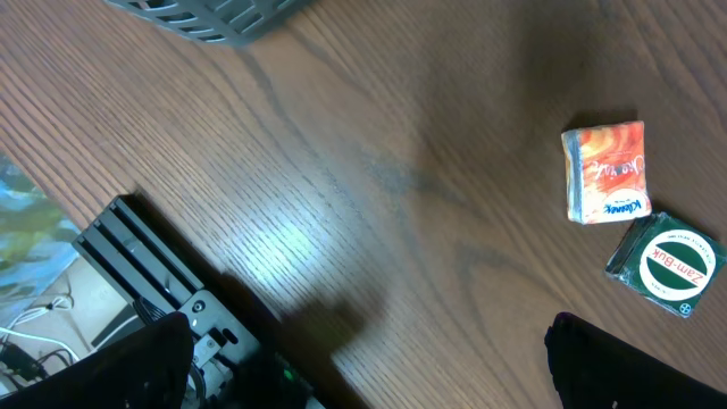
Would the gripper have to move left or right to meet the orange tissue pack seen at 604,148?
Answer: Relative to the end effector, the orange tissue pack seen at 604,148 falls on the right.
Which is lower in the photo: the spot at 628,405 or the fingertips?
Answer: In the photo, the spot at 628,405 appears lower than the fingertips.
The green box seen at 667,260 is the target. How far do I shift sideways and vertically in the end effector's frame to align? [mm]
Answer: To center the green box seen at 667,260 on the tool axis, the gripper moves 233 mm right and 90 mm down.
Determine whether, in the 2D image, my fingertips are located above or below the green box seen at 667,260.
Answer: In the 2D image, the fingertips are below the green box seen at 667,260.
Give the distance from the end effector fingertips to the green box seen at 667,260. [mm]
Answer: The distance from the fingertips to the green box seen at 667,260 is 300 mm.
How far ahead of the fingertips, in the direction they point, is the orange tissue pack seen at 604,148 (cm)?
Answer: Depth-wise, along the approach, the orange tissue pack seen at 604,148 lies in front of the fingers by 19.2 cm.
